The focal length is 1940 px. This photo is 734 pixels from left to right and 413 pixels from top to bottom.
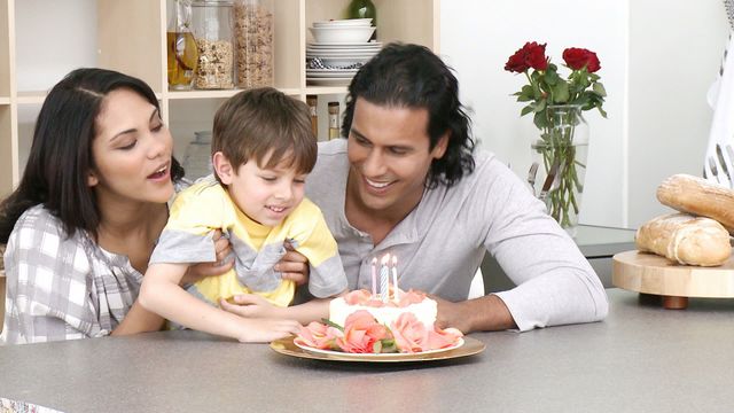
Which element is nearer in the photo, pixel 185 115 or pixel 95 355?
pixel 95 355

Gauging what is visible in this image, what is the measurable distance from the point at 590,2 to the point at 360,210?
9.16 feet

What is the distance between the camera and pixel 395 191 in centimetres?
339

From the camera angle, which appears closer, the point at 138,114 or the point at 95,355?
the point at 95,355

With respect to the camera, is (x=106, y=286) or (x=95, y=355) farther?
(x=106, y=286)

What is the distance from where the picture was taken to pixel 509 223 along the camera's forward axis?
347 centimetres

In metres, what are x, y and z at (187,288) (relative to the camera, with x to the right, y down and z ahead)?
(-0.29, 0.13, 3.12)

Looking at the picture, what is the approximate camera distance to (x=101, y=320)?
3.36 metres

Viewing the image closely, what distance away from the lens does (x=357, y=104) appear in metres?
3.39

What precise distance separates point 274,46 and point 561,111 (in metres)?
0.82

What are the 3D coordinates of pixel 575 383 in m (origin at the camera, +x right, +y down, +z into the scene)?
(0.26, 0.22, 2.45)

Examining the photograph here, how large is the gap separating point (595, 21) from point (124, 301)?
3.14m

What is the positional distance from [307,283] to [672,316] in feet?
2.09

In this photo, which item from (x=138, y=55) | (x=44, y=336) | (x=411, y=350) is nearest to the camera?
(x=411, y=350)

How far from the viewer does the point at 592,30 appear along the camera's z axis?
244 inches

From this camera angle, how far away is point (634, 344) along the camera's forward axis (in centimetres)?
286

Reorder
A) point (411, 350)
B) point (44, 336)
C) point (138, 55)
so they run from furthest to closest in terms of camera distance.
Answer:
point (138, 55), point (44, 336), point (411, 350)

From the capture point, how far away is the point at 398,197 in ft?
11.3

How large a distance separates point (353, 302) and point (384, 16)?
2.90m

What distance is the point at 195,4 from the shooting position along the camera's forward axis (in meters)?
4.75

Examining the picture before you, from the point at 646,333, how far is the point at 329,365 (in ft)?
2.05

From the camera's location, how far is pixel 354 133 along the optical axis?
3.34 meters

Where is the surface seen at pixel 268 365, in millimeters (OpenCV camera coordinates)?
(-132, 214, 2616)
